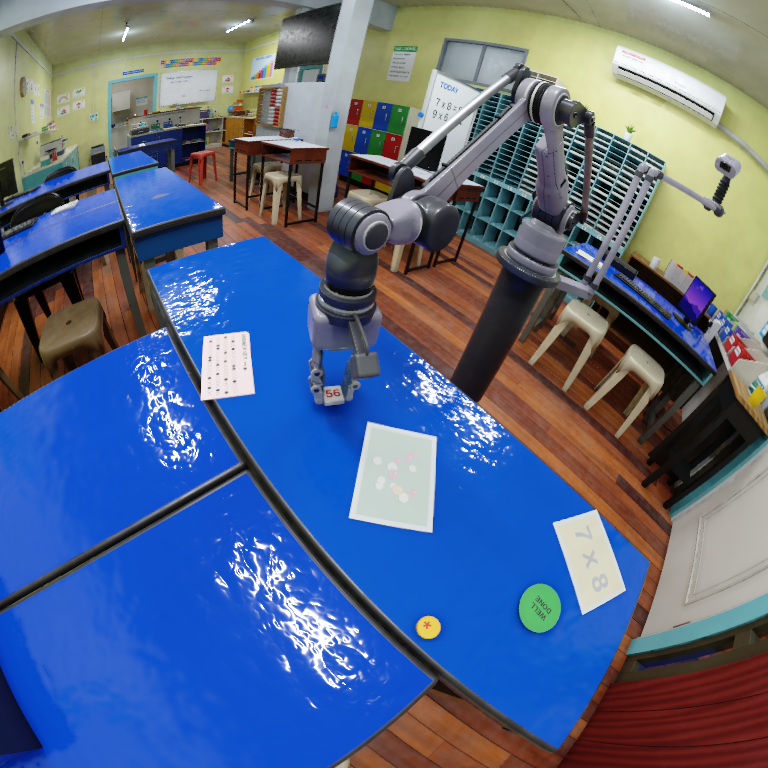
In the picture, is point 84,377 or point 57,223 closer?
point 84,377

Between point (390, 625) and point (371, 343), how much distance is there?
0.326m

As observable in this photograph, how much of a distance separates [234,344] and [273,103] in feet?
13.746

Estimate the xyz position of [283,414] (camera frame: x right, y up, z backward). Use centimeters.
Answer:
(-14.4, -4.4, -45.8)

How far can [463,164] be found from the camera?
0.338 meters

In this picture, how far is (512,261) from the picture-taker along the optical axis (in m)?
0.664

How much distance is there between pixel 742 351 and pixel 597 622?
6.023ft

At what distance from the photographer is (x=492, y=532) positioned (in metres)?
0.394

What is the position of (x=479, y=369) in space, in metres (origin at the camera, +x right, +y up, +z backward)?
(0.262, 0.040, -0.881)

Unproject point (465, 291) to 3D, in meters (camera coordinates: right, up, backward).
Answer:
(0.631, 0.716, -2.438)

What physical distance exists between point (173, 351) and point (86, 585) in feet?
1.308

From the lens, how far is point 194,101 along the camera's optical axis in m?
4.818

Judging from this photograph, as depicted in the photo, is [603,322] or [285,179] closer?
[603,322]

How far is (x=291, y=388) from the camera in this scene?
19.44 inches

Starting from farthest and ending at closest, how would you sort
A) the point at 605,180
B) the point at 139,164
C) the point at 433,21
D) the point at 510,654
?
the point at 433,21, the point at 605,180, the point at 139,164, the point at 510,654

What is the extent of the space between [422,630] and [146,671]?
31.2 cm

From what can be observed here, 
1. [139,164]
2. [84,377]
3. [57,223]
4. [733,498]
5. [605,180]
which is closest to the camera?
[84,377]

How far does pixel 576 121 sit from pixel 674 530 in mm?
2026

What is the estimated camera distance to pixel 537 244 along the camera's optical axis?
615mm

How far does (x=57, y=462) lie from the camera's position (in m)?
0.301

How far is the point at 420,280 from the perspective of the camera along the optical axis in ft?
7.873

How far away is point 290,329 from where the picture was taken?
1.923 ft

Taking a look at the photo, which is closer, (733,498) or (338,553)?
(338,553)
